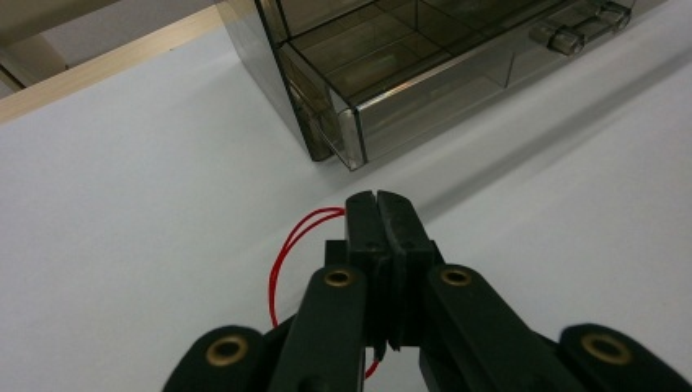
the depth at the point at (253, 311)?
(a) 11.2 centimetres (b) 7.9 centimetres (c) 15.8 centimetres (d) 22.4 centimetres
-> (c) 15.8 centimetres
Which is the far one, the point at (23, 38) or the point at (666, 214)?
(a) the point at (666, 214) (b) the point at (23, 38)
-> (b) the point at (23, 38)
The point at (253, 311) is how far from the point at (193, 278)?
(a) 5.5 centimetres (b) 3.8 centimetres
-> (b) 3.8 centimetres
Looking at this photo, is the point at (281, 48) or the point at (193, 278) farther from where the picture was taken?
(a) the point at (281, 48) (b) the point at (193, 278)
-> (b) the point at (193, 278)
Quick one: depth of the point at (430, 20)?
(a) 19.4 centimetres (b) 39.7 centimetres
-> (a) 19.4 centimetres
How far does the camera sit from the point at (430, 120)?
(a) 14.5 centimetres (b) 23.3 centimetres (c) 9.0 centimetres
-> (a) 14.5 centimetres
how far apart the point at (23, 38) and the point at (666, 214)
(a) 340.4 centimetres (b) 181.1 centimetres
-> (b) 181.1 centimetres
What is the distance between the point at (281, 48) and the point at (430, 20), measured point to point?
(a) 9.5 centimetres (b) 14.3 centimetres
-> (a) 9.5 centimetres
